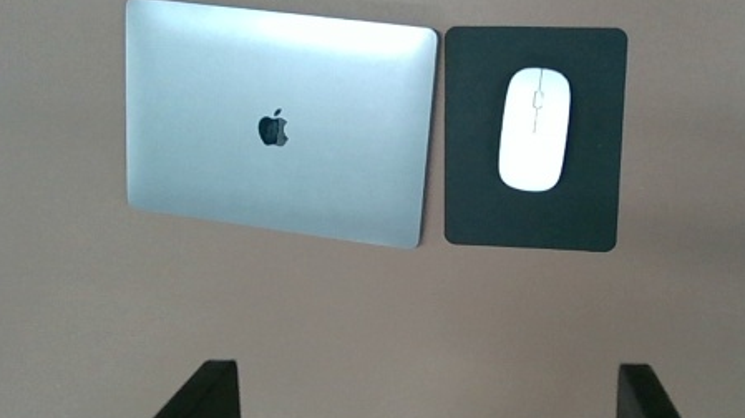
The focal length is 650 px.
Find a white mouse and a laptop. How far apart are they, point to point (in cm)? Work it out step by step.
White mouse: at (538, 92), depth ~ 57.4 cm
Laptop: at (272, 120), depth ~ 61.4 cm
Gap in the image plane ~ 25.0 cm
Depth gap = 61.4 - 57.4 = 4.0 cm
Distance = sqrt(gap in the image plane**2 + depth gap**2) = sqrt(25.0**2 + 4.0**2) = 25.3 cm
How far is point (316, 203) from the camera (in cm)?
62.6
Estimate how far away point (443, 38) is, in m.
0.59
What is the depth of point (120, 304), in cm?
68.1
